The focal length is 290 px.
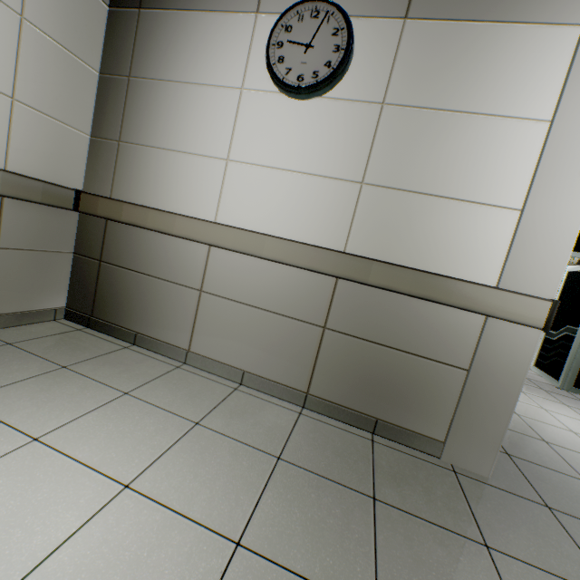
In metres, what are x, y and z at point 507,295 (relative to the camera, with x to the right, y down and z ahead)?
(1.27, 0.03, 1.69)

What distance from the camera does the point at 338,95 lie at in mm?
1911

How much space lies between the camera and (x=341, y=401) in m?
2.04

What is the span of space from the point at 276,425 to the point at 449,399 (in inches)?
43.7

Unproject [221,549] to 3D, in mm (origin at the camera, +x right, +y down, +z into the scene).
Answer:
(-240, 912, 1019)

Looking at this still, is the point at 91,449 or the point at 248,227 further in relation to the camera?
the point at 248,227

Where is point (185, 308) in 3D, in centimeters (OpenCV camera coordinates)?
(-84, 15, 231)

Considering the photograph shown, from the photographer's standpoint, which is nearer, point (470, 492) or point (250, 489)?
point (250, 489)

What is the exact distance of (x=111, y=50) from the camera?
234cm

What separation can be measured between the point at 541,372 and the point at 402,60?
5.65 m

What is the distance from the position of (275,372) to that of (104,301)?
5.33ft

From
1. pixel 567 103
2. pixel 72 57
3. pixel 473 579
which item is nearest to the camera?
pixel 473 579

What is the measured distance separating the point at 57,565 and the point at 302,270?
1711 mm

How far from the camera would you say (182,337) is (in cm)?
234

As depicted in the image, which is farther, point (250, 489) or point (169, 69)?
point (169, 69)

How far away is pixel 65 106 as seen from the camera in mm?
2215

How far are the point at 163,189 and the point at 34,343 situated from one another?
146cm

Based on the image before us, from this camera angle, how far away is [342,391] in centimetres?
203

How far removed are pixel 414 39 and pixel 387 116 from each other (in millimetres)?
460

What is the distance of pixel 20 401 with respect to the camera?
1486 mm

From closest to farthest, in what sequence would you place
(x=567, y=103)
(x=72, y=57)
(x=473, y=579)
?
(x=473, y=579), (x=567, y=103), (x=72, y=57)

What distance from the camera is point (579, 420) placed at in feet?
10.7

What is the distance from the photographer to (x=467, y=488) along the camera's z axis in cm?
166
